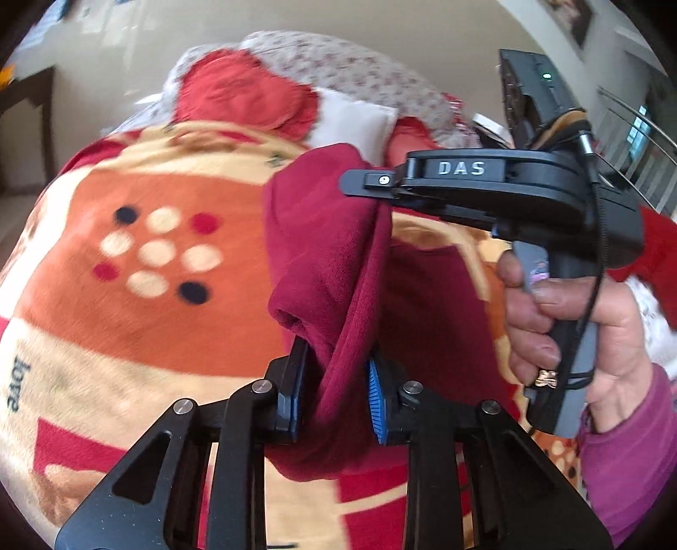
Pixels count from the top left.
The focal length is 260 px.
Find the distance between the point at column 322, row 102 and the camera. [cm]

67.2 centimeters.

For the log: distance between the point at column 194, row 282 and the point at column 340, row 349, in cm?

21.6 centimeters.

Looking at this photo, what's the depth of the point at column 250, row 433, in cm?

5.7 centimeters.

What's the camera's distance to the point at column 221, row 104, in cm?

55.4 centimeters.

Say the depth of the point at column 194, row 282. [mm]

248 millimeters.

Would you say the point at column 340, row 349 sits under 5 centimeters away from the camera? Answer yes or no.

No.

